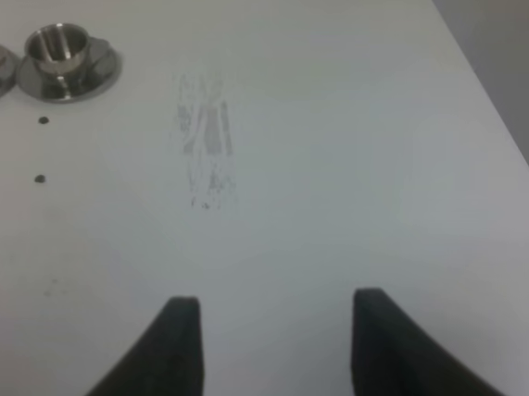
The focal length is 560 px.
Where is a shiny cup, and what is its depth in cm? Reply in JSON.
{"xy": [56, 48], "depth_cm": 53.3}
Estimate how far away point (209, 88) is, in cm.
53.1
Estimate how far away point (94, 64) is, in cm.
52.6
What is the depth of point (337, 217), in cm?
43.1
